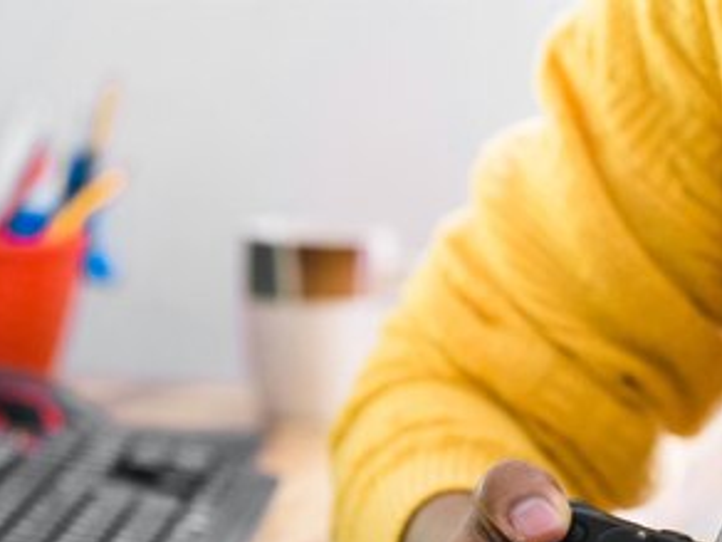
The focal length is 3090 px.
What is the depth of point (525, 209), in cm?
129.8
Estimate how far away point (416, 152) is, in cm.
176.1
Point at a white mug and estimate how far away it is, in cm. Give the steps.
Location: (312, 313)
Edges: (290, 419), (332, 228)
Size in pixels = sqrt((332 - 290)^2 + (419 - 228)^2) = 196 px
Physical size: about 10.5 cm
Depth = focal length * physical size / size in pixels = 3090 * 10.5 / 196 = 165.5 cm
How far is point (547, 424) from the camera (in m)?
1.28
